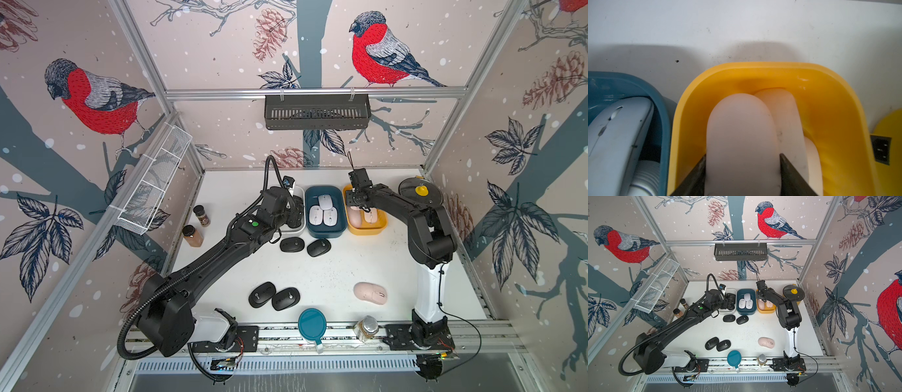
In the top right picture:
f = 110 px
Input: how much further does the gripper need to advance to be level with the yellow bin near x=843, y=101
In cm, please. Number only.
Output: 3.3
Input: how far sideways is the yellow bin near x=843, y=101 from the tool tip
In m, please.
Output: right 0.097
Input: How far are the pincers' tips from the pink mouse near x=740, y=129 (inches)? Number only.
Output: 1.3
